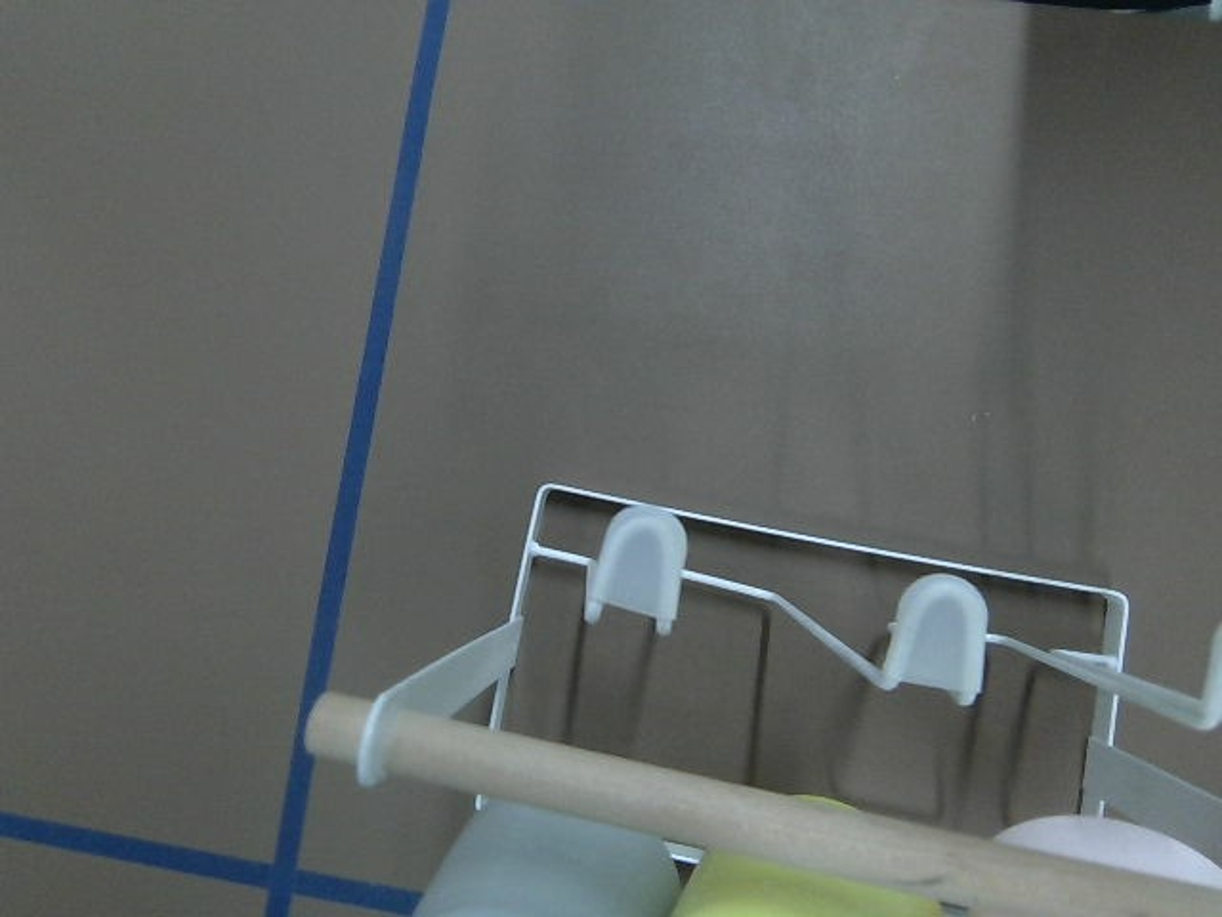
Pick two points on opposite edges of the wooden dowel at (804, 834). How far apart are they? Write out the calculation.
Real size ≈ 1.2 cm
Edge pixels: (797, 866), (811, 805)
Size in the image = √((811 - 797)² + (866 - 805)²) = 63 px
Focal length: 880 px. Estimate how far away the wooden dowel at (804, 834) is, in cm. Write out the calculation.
Depth = focal length · real size / size in the image = 880 · 1.2 / 63 = 16.8 cm
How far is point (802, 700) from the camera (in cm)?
34.6
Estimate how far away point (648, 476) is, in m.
0.360
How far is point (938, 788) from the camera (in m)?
0.340
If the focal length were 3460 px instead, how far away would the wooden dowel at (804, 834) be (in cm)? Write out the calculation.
Depth = focal length · real size / size in the image = 3460 · 1.2 / 63 = 65.9 cm
